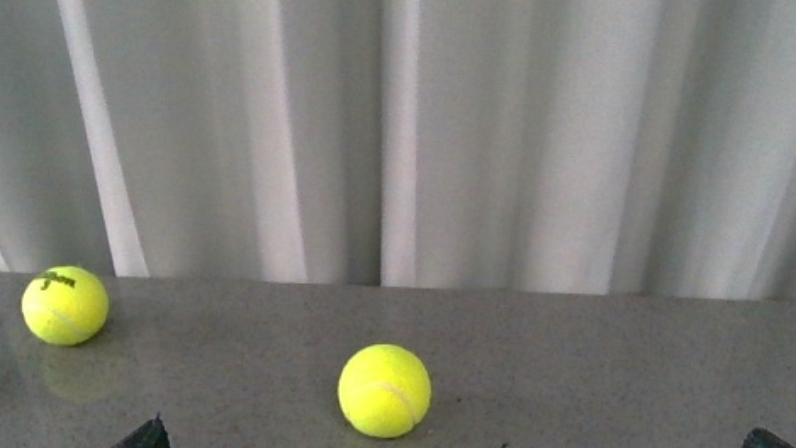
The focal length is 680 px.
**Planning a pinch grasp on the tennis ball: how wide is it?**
Approx. 6.9 cm.

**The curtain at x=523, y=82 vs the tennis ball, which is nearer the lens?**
The tennis ball.

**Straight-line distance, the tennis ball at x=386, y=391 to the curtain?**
Approx. 32.6 cm.

